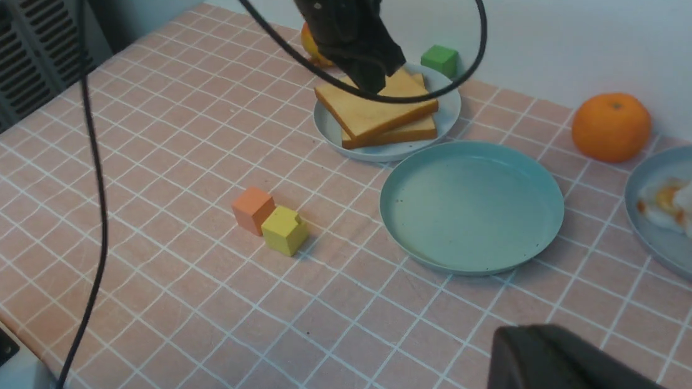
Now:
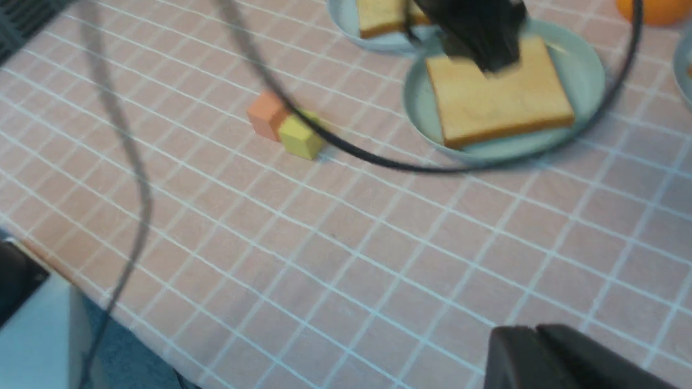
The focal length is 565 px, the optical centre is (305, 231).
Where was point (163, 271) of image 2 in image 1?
[134, 356]
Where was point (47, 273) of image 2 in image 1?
[16, 347]
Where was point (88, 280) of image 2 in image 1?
[58, 357]
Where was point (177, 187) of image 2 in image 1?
[156, 271]
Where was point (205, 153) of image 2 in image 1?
[187, 241]
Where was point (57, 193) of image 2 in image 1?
[34, 267]
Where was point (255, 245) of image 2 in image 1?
[230, 336]
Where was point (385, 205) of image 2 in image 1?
[360, 307]
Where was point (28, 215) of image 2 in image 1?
[3, 285]
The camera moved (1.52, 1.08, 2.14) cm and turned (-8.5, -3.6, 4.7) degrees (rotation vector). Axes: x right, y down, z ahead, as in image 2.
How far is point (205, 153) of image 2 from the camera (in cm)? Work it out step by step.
In image 1: (187, 241)
Lens distortion: small
Without the rotation = (187, 241) rotated by (8.5, 3.6, -4.7) degrees = (221, 165)
Parallax in x = 221 − 205 = 16 px
Pixels from centre = 221 − 305 = -84 px
Depth = (focal length × move right − pixels from centre × move ahead) ÷ parallax = (565 × 1.52 − (-84) × 2.14) ÷ 16 = (858.8 − (-179.76)) ÷ 16 = 1038.56 ÷ 16 = 64.9 cm
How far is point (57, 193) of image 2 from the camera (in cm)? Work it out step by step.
In image 1: (34, 267)
Lens distortion: small
Without the rotation = (34, 267) rotated by (8.5, 3.6, -4.7) degrees = (77, 203)
Parallax in x = 77 − 57 = 20 px
Pixels from centre = 77 − 305 = -228 px
Depth = (focal length × move right − pixels from centre × move ahead) ÷ parallax = (565 × 1.52 − (-228) × 2.14) ÷ 20 = (858.8 − (-487.92)) ÷ 20 = 1346.72 ÷ 20 = 67.3 cm
